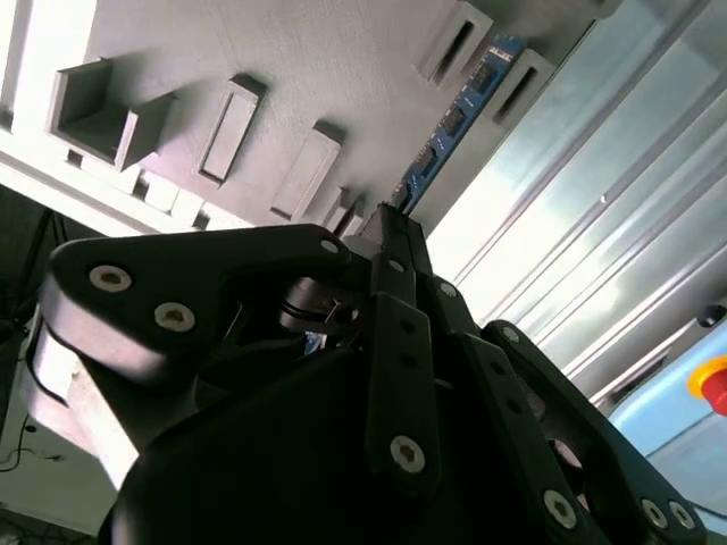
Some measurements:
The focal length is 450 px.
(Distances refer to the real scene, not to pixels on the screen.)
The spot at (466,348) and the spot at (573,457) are 3.7 cm apart.
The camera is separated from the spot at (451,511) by 6.8 cm.
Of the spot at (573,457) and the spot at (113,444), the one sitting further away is the spot at (573,457).
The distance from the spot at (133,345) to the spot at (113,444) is 1.6 cm.
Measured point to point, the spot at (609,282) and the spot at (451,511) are 26.8 cm apart.
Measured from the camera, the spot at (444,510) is 6.8 cm away.
